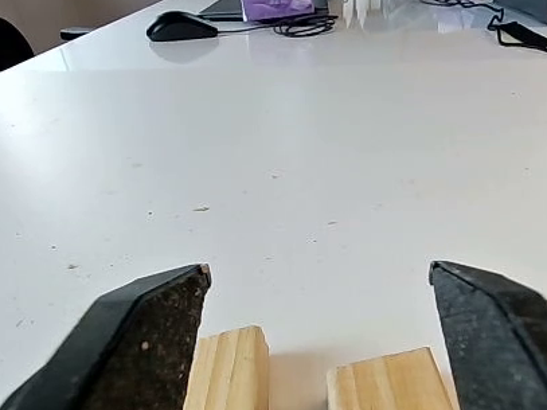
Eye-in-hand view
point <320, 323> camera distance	7.0 inches
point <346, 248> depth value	8.8 inches
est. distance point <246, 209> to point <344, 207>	2.5 inches
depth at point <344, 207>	10.3 inches
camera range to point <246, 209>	10.5 inches
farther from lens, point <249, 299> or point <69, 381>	point <249, 299>
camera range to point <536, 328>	2.3 inches
